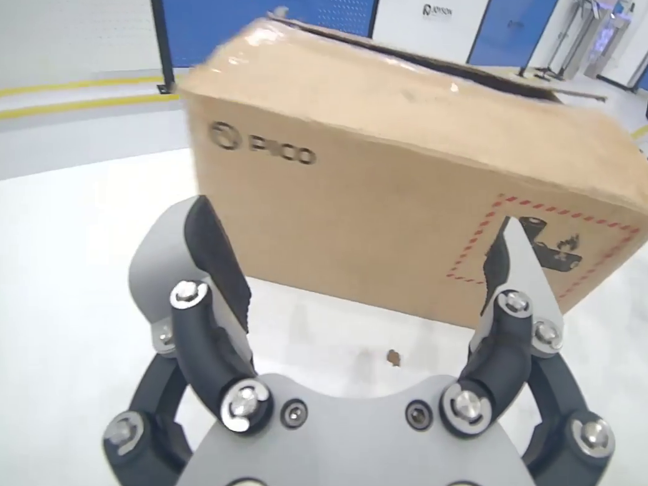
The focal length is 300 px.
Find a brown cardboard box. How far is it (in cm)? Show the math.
Location: (363, 173)
Edge pixels: (190, 127), (642, 242)
Size in the image = √((642 - 190)² + (242 - 127)²) = 466 px
True size ≈ 28.8 cm
Depth = focal length × true size / size in the image = 300 × 28.8 / 466 = 18.5 cm
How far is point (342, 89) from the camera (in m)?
0.186
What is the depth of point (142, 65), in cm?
165.6
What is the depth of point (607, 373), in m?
0.255
